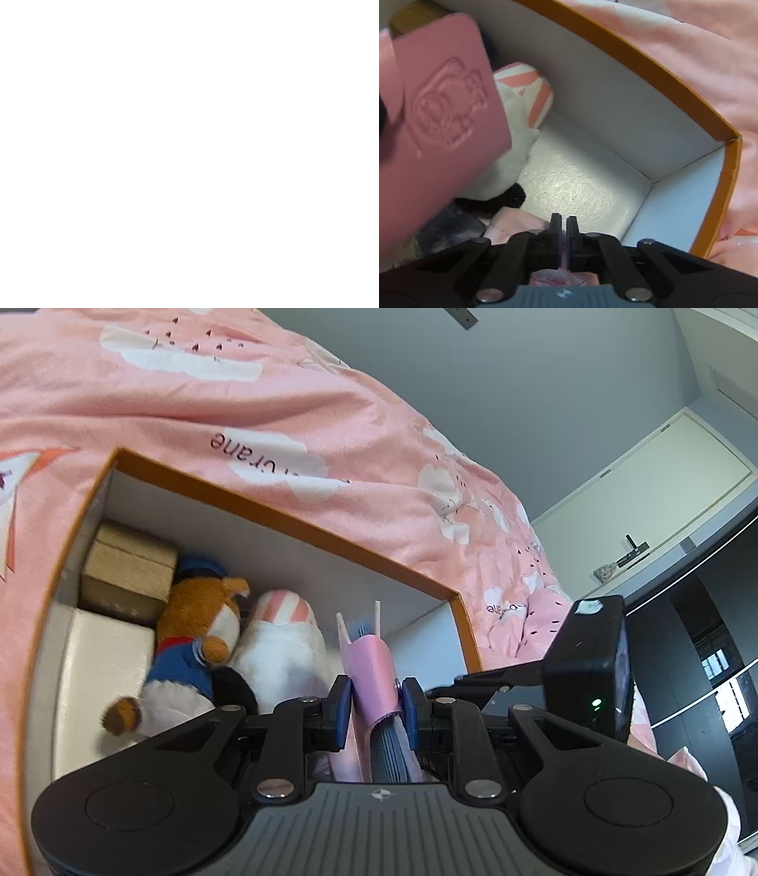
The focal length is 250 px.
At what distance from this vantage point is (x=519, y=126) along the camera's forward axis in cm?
15.7

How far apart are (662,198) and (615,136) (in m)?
0.062

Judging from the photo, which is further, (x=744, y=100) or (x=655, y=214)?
(x=744, y=100)

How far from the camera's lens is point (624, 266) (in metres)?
0.067

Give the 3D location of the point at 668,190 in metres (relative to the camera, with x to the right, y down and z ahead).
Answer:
(0.078, 0.028, 0.185)

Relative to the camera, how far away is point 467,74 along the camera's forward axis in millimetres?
89

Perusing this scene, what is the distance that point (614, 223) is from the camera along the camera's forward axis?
0.665 feet

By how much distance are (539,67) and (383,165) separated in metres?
0.146

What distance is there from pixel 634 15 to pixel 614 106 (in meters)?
0.144

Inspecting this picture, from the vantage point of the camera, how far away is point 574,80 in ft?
0.585

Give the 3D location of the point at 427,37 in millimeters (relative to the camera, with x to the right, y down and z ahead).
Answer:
(-49, -41, 72)

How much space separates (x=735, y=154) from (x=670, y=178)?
0.252 feet

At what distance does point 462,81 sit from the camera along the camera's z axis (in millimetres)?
88

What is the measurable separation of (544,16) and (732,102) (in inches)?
8.55

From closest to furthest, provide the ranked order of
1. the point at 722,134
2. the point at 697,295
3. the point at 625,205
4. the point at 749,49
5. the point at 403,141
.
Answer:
the point at 697,295
the point at 403,141
the point at 722,134
the point at 625,205
the point at 749,49

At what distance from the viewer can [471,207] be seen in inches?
6.56

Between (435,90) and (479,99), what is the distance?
0.069 ft

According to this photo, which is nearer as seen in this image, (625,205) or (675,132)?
(675,132)

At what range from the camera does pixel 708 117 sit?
13.2 cm

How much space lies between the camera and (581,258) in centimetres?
8.9

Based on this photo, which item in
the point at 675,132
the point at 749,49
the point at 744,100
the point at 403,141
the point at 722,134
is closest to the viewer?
the point at 403,141

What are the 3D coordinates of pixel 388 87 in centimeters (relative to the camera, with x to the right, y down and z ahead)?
(-5.6, -2.1, 6.2)

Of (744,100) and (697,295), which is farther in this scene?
(744,100)
